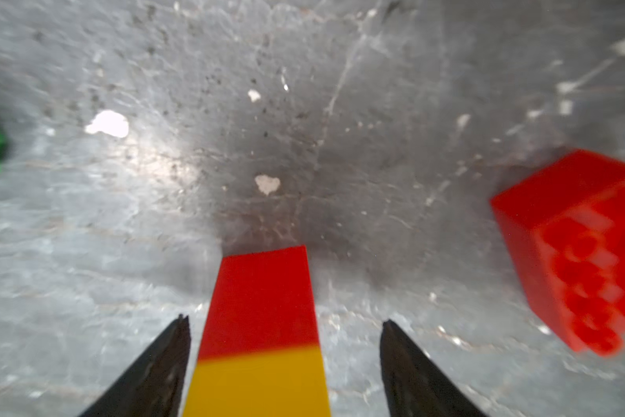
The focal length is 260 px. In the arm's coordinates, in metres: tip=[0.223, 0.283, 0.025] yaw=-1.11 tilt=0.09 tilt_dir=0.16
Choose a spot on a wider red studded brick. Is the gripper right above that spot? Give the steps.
Wider red studded brick: at (580, 218)
Spot straight below the gripper: (288, 298)
Gap right in the picture ≈ 0.086 m
Gap up in the picture ≈ 0.045 m
Picture right, in the arm's axes = (cos(yaw), sin(yaw)) = (cos(-1.11), sin(-1.11)) = (0.445, -0.896)
Picture up, in the arm's axes = (-sin(yaw), cos(yaw)) = (0.896, 0.445)
Move = gap right × picture right + gap up × picture up = 0.086 × (0.445, -0.896) + 0.045 × (0.896, 0.445) = (0.079, -0.057) m
Goal = tip + move = (0.223, 0.283) + (0.079, -0.057) = (0.302, 0.226) m
Distance to move = √(0.079² + (-0.057)²) = 0.097 m
Lined up (within 0.02 m)? 0.097 ≥ 0.02, so no
